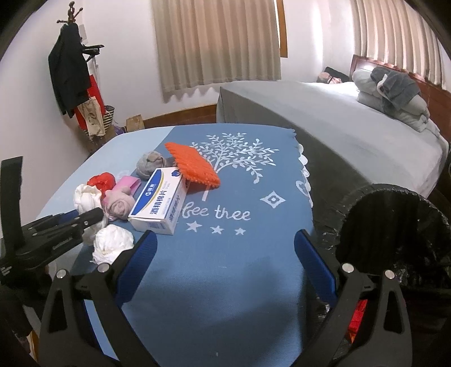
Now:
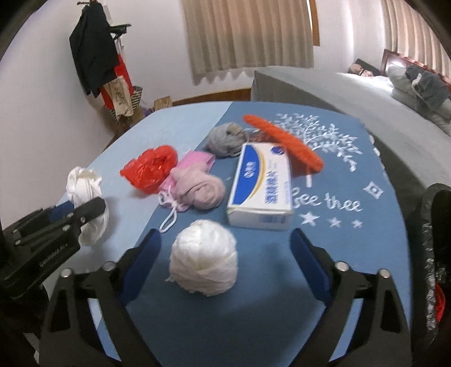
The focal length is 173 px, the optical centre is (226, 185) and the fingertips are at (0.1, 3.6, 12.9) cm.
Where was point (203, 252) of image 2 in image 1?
[105, 243]
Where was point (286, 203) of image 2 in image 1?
[163, 213]
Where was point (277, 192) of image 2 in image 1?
[160, 206]
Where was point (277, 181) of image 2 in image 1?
[164, 197]
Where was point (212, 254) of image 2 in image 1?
[111, 245]
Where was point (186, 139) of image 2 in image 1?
[128, 165]
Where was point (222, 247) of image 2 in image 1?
[119, 241]
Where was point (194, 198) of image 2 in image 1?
[114, 211]
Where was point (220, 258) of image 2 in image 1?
[117, 248]
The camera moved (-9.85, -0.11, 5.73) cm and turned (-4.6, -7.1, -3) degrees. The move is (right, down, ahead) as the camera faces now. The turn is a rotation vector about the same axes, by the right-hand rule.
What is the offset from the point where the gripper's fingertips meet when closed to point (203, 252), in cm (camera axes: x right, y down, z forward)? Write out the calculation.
Match in image 1: (105, 243)
Lens distortion: too large to triangulate
Estimated depth ≈ 10.8 cm
Right of the camera ≈ -1.6 cm
Down from the camera ≈ 4.5 cm
Offset = (right, down, depth) - fingertips = (-1.6, 4.5, 10.8) - (0.1, 3.6, 12.9) = (-1.7, 0.9, -2.1) cm
Between the fingers? yes
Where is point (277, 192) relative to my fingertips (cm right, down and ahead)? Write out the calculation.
Match in image 1: (160, 206)
Lens distortion: small
Without the rotation = (160, 206) rotated by (4.6, 7.1, 3) degrees = (183, 189)
Disparity in x = 183 - 277 = -94 px
Pixels from centre = 183 - 226 = -43 px
Depth = (focal length × move right - pixels from centre × move ahead) / disparity = (173 × (-9.85) - (-43) × 5.73) / (-94) = (-1704.05 - (-246.39)) / (-94) = -1457.66 / (-94) = 15.5 cm
Right of the camera ≈ 4.7 cm
Down from the camera ≈ 0.7 cm
Offset = (right, down, depth) - fingertips = (4.7, 0.7, 15.5) - (0.1, 3.6, 12.9) = (4.6, -2.9, 2.6) cm
Between the fingers? no
